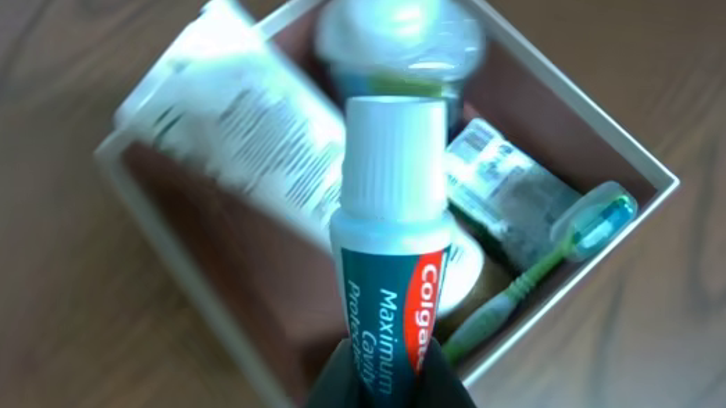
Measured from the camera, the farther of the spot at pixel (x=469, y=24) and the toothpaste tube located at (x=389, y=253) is the spot at pixel (x=469, y=24).
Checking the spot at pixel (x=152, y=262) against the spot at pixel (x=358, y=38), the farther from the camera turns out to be the spot at pixel (x=152, y=262).
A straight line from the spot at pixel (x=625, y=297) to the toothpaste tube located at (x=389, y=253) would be 25.9 cm long.
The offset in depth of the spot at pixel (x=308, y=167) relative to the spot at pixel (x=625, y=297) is -4.8 cm.
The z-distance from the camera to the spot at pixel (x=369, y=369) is 7.2 cm.
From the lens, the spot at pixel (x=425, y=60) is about 20.3 cm away.
